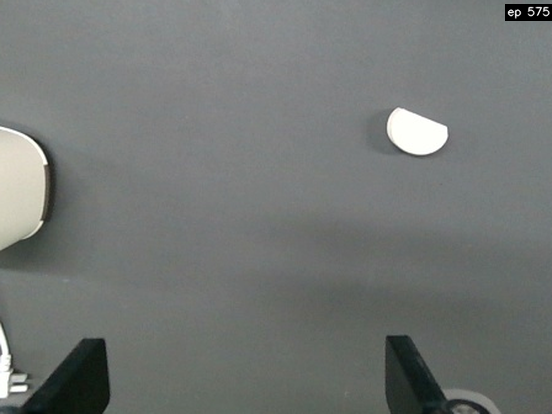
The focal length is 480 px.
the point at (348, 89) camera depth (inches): 21.1
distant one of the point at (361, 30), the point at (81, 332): point at (81, 332)
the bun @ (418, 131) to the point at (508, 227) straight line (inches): 6.6
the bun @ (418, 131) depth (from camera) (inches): 20.6
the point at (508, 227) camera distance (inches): 22.3
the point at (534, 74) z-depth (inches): 20.6
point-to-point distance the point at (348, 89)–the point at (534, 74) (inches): 8.2
